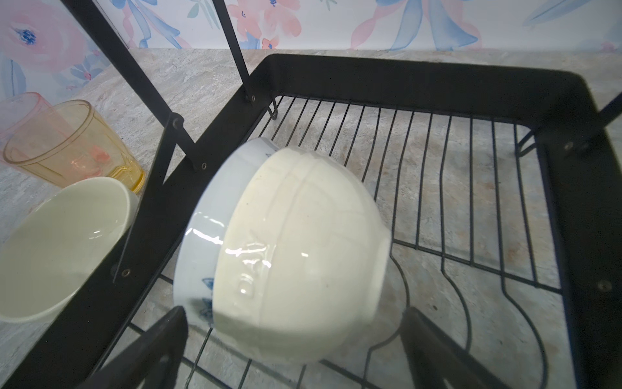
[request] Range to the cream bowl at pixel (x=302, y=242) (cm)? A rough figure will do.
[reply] 8
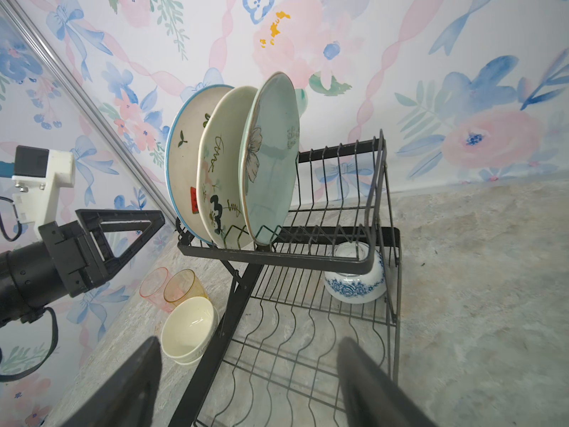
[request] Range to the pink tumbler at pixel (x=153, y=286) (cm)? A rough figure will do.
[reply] 55
